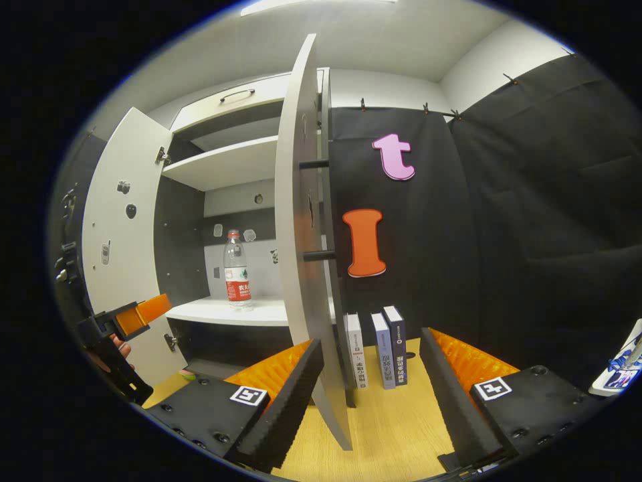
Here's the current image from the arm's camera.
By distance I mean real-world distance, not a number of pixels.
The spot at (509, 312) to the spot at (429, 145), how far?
They're about 103 centimeters apart.
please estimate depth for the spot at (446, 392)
I'd estimate 6 centimeters.
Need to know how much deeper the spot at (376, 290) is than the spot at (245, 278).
Close to 30 centimeters.
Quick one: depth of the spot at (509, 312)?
Its depth is about 65 centimeters.
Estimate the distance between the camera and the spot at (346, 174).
That's 89 centimeters.
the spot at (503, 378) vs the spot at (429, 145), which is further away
Looks like the spot at (429, 145).
